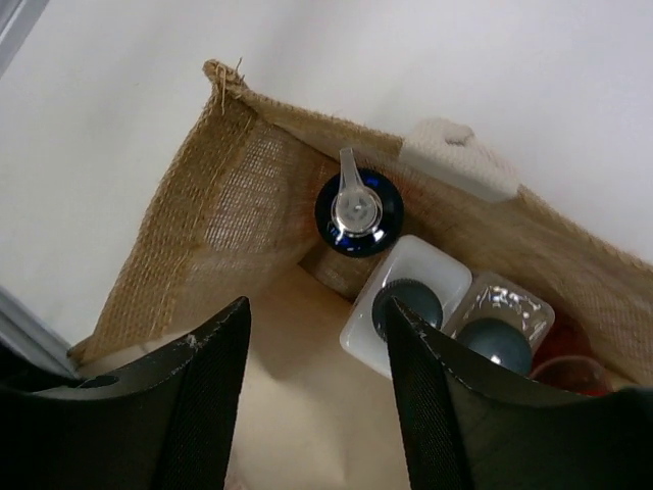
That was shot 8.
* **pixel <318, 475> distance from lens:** 9.5 in
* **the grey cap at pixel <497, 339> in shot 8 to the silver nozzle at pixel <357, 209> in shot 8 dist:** 3.7 in
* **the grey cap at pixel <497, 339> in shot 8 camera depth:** 7.6 in
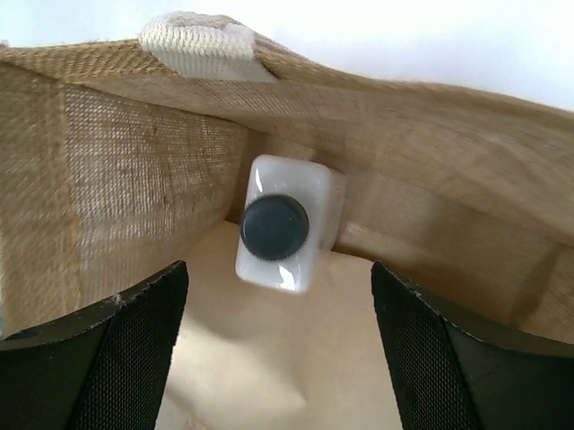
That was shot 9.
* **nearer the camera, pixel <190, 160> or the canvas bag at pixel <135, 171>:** the canvas bag at pixel <135, 171>
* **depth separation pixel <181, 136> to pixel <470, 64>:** 3.2 in
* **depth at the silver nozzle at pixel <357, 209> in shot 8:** 8.3 in
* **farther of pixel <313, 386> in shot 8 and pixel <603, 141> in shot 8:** pixel <603, 141> in shot 8
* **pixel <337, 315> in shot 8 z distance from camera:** 12.6 in
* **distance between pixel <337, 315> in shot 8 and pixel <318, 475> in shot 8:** 4.6 in
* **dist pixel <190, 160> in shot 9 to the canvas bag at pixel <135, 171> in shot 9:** 2.3 in
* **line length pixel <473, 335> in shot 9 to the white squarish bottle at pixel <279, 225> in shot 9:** 4.7 in
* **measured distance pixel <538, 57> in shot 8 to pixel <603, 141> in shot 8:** 3.7 in
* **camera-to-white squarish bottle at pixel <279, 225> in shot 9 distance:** 7.2 in
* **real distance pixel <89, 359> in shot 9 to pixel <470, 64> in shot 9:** 14.0 in
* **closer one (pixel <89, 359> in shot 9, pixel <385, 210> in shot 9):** pixel <89, 359> in shot 9
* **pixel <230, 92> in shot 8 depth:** 5.2 in
